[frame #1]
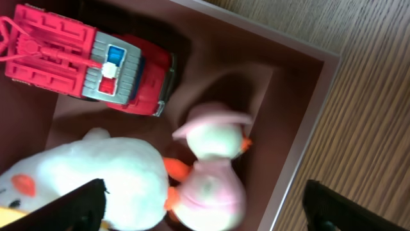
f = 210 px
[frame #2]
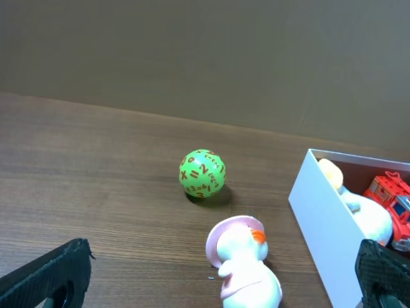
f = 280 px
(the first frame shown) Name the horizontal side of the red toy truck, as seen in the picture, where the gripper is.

Right.

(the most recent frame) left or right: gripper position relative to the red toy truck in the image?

Left.

